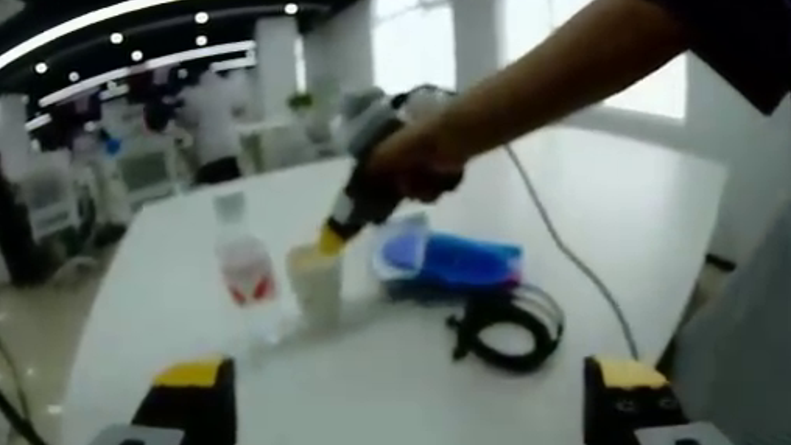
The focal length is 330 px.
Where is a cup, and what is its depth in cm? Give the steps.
Location: (315, 271)
Endpoints: (291, 287), (340, 287)
Span in pixels = 340 - 291 = 49 px
Real span: about 5.3 cm
Depth = focal length * real span / span in pixels = 330 * 5.3 / 49 = 35.7 cm
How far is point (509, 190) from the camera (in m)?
0.801
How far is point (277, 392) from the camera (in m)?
0.273
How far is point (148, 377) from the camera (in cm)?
26.3
